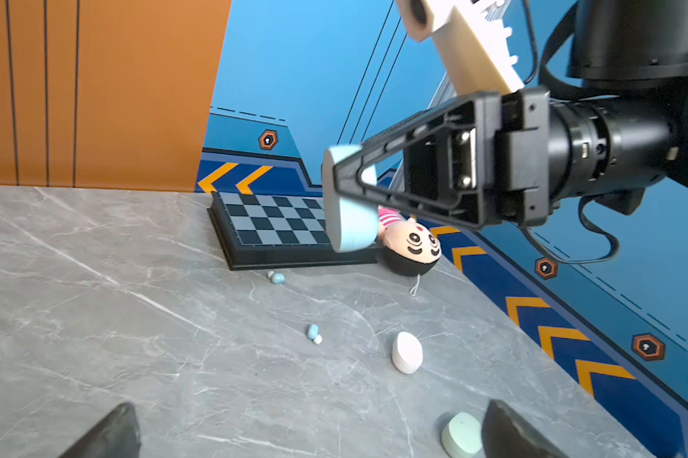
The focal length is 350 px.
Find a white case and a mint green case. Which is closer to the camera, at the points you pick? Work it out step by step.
White case: at (406, 353), depth ≈ 50.5 cm
Mint green case: at (462, 436), depth ≈ 42.6 cm
Comparison: 42.6 < 50.5
Closer: mint green case
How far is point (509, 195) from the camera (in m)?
0.18
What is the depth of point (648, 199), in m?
0.62
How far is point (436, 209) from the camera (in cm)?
18.7
